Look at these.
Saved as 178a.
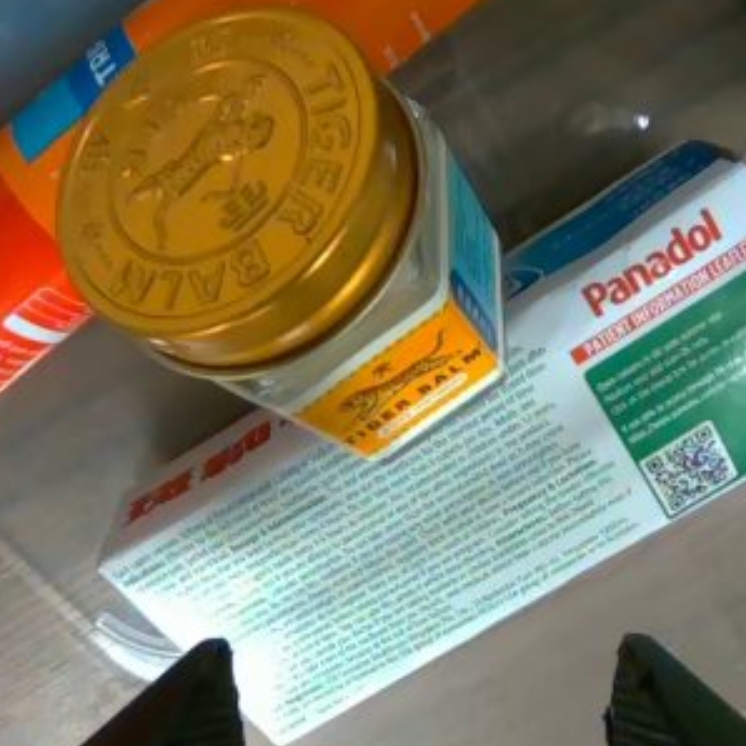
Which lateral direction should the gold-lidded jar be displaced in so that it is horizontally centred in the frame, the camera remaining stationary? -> right
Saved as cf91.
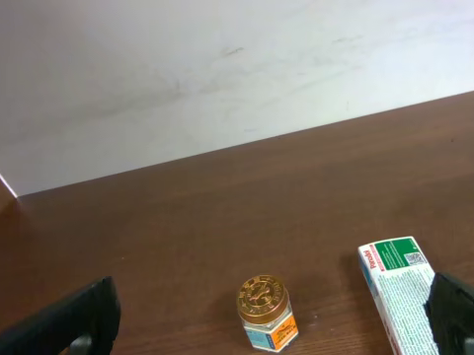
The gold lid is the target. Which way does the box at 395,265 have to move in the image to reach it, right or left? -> left
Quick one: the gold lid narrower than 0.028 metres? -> no
